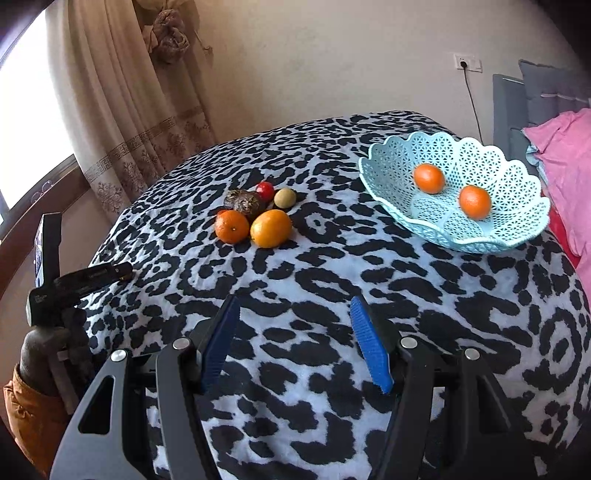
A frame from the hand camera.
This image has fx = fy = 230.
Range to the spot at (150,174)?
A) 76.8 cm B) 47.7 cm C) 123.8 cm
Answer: A)
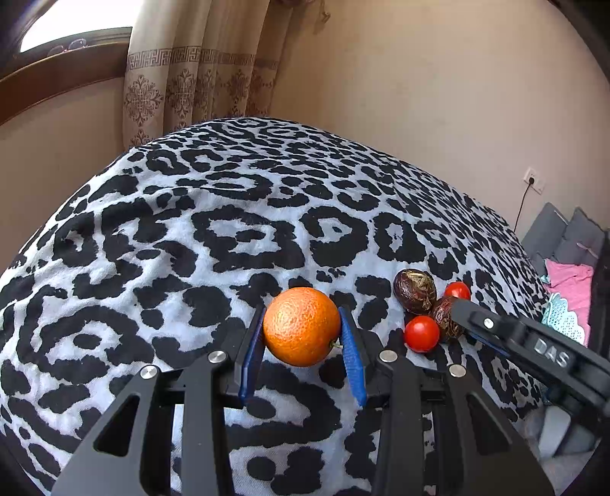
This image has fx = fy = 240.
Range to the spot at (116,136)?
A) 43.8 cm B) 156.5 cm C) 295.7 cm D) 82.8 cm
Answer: A)
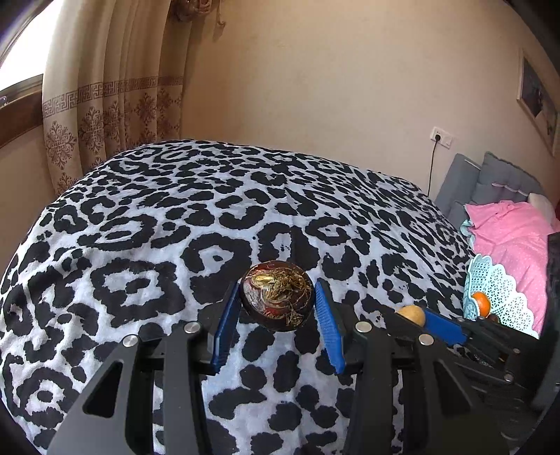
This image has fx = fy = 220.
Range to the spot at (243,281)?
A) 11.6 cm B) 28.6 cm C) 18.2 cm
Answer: A)
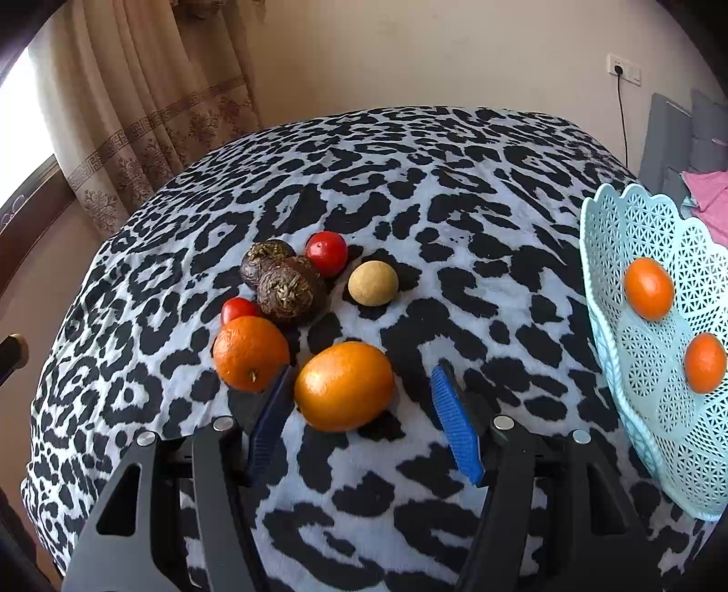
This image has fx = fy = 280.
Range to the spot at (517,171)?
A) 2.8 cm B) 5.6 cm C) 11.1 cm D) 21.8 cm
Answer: D)
